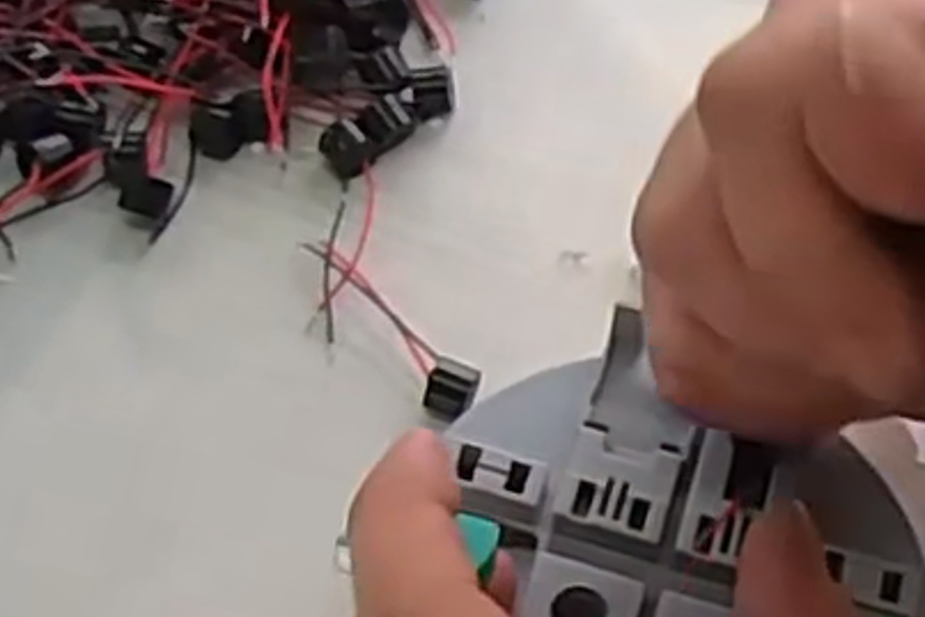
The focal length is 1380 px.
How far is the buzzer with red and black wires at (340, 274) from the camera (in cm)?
30.5
